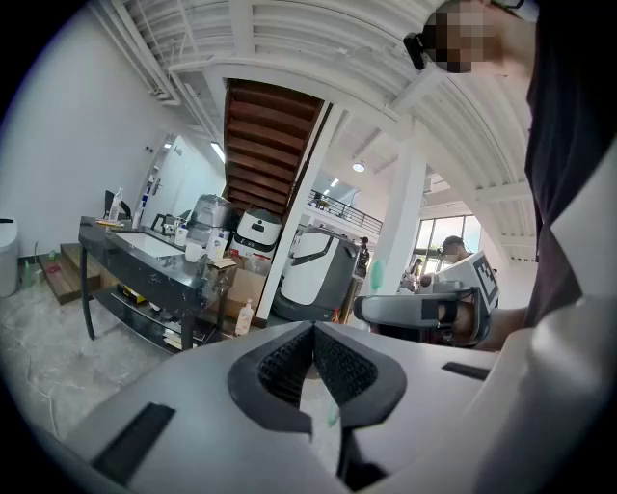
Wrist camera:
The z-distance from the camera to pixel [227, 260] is 2.7ft.
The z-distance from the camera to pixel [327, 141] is 3.8ft.
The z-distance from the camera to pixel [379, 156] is 17.3ft.
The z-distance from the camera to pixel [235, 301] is 3.4ft.
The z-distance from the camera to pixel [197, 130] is 6.9ft.
